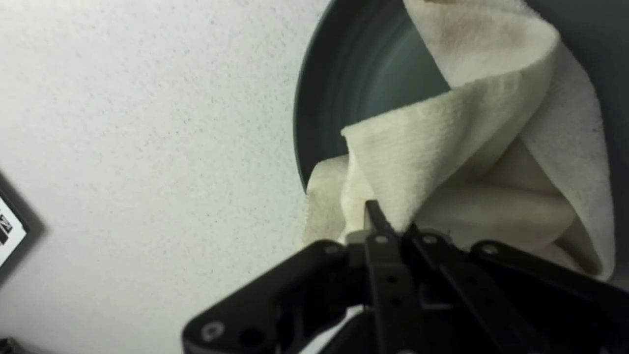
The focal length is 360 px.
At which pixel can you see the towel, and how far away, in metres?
(408,152), 0.142 metres

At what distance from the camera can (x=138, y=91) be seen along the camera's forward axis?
12.70 inches

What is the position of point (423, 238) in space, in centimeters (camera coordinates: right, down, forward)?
(3.8, 2.2, 12.9)

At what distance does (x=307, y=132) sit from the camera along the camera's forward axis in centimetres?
23.8

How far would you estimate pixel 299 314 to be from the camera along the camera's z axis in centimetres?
10.7

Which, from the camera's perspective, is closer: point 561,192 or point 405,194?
point 405,194

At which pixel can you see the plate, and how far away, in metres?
(319, 107), 0.236 metres

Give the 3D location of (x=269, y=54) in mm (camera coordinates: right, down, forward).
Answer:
(-33, -88, 258)

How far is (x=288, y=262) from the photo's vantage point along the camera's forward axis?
0.374 feet

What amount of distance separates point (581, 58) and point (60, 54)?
1.348 ft

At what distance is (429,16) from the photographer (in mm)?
189

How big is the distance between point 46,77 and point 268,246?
280mm

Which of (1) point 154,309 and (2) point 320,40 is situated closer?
(2) point 320,40

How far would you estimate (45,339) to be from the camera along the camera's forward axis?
659 millimetres

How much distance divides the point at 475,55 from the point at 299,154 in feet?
0.387

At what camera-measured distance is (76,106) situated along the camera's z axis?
36.3 cm

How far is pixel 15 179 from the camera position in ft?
1.519

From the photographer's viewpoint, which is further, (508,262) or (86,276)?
(86,276)

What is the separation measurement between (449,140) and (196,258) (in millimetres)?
327
